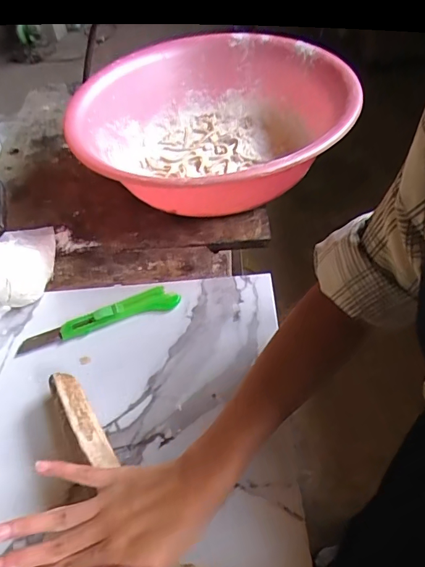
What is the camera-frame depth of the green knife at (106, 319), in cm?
51.9
